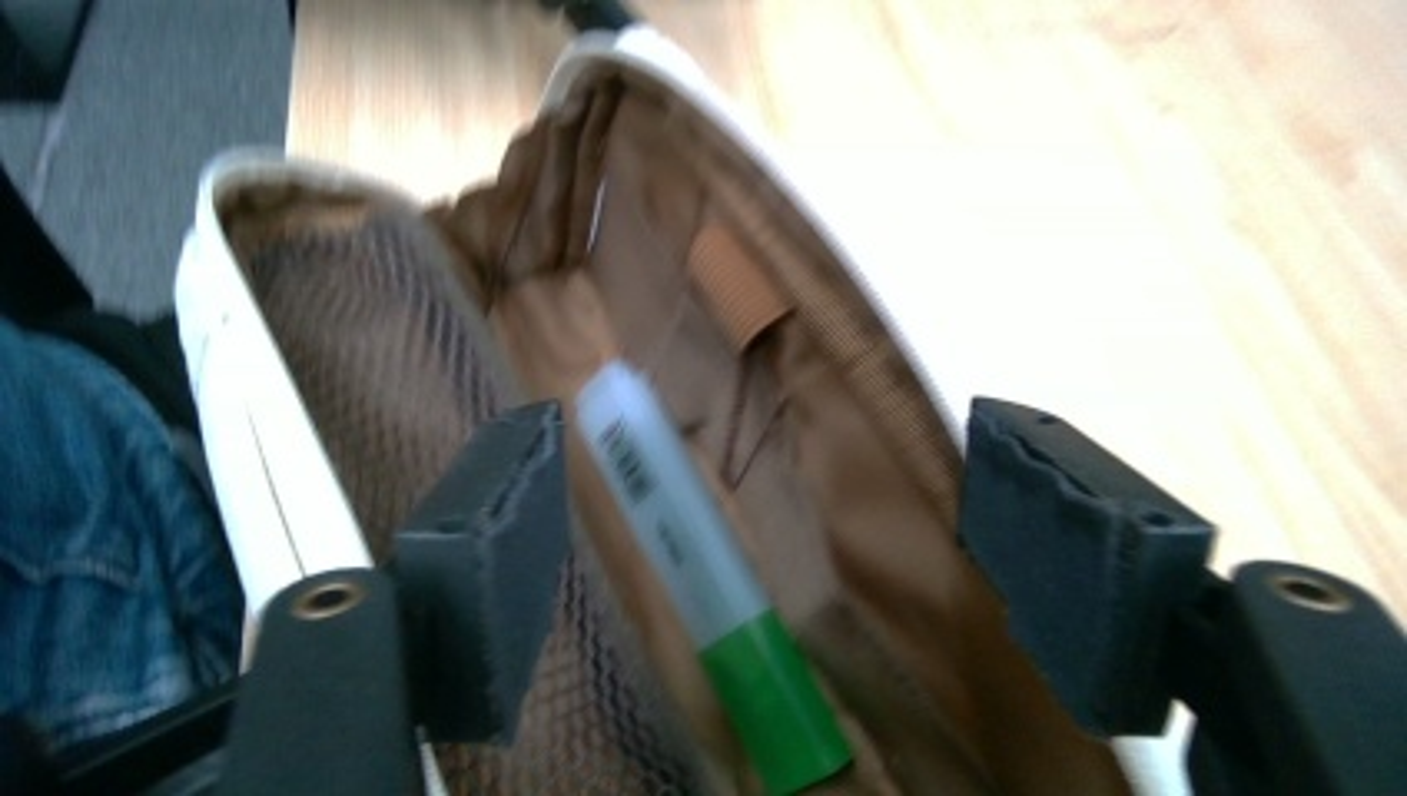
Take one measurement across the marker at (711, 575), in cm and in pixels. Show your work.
Actual span: about 2.1 cm
Opposite edges: (671, 596), (742, 560)
Span in the image = sqrt((742 - 671)^2 + (596 - 560)^2) = 80 px
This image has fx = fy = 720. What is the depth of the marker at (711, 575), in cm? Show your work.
Depth = focal length * actual span / span in the image = 720 * 2.1 / 80 = 18.9 cm
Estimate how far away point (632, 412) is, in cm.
21.2
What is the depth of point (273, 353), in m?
0.119
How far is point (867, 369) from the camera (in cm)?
12.8
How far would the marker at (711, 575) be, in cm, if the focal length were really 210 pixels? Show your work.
Depth = focal length * actual span / span in the image = 210 * 2.1 / 80 = 5.5 cm
